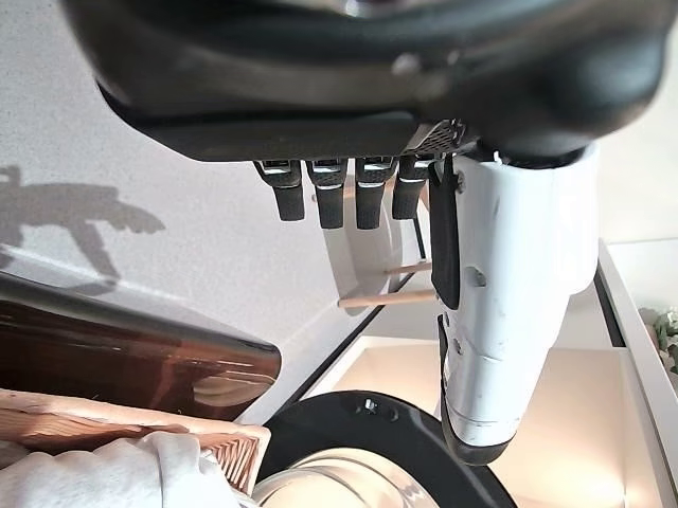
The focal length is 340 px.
What distance is point (x=249, y=309) from the camera at? Roughly is fine. Tell me briefly.
Roughly 75 cm from the viewpoint.
Looking at this photo, would you say point (x=321, y=288) is nearer to the camera than point (x=94, y=126)?
no
How far is point (x=159, y=481) from where the picture was taken? Roughly is fine. Answer in a sentence.
Its depth is about 18 cm.
Give me the direct distance from point (x=126, y=213) to point (x=94, y=126). Roughly is fine. Tell me briefly.
Approximately 14 cm.
Camera distance of point (x=202, y=235)? Roughly is fine. Answer in a sentence.
I'd estimate 66 cm.
Looking at this photo, what's the depth of point (x=126, y=213)? Roughly is fine. Answer in a sentence.
It's roughly 56 cm from the lens.
